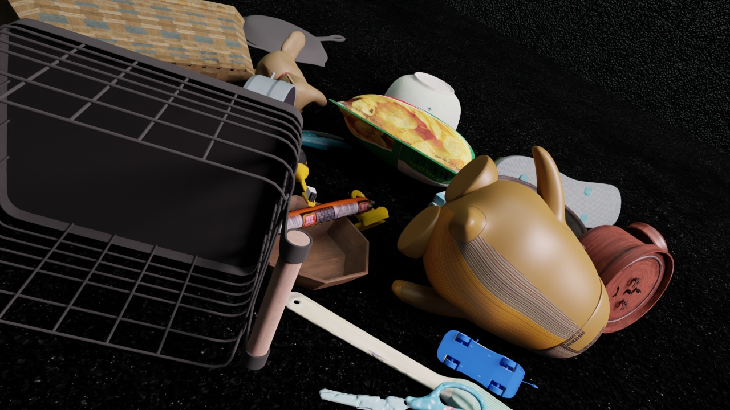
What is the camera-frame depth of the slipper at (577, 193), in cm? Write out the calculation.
Edge pixels: (497, 172), (620, 213)
Real size across the view ≈ 20.1 cm
Size in the image = √((620 - 497)² + (213 - 172)²) = 130 px
Focal length ≈ 520 px
Depth = focal length × real size / size in the image = 520 × 20.1 / 130 = 80.4 cm
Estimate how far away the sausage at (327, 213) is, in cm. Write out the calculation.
Edge pixels: (286, 222), (370, 202)
Real size across the view ≈ 8.6 cm
Size in the image = √((370 - 286)² + (222 - 202)²) = 86 px
Depth = focal length × real size / size in the image = 520 × 8.6 / 86 = 52.0 cm
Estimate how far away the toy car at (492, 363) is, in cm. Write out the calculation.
Edge pixels: (444, 334), (537, 388)
Real size across the view ≈ 9.7 cm
Size in the image = √((537 - 444)² + (388 - 334)²) = 108 px
Depth = focal length × real size / size in the image = 520 × 9.7 / 108 = 46.7 cm
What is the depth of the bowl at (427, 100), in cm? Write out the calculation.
Edge pixels: (392, 82), (460, 116)
Real size across the view ≈ 14.4 cm
Size in the image = √((460 - 392)² + (116 - 82)²) = 76 px
Depth = focal length × real size / size in the image = 520 × 14.4 / 76 = 98.5 cm
